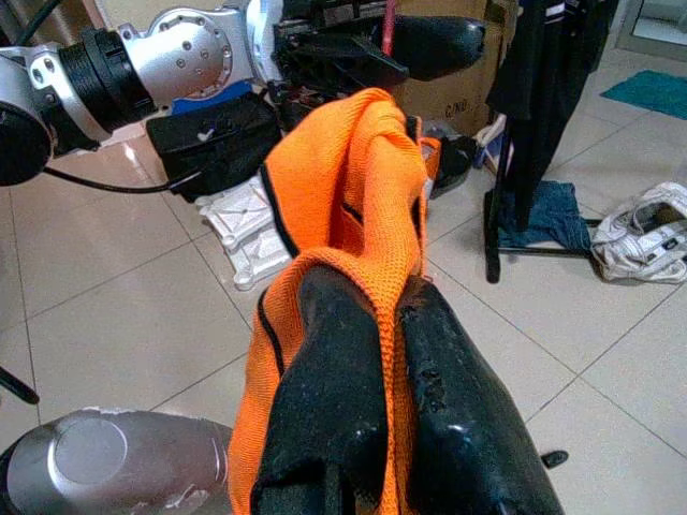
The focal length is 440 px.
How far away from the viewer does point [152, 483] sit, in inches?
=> 14.3 in
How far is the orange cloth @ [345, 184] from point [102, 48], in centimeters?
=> 23.5 cm
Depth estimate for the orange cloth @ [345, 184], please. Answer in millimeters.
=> 140 mm
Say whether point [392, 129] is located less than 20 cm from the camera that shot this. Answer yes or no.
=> yes
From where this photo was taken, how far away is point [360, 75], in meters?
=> 0.236 m
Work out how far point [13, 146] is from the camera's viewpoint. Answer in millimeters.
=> 277 mm
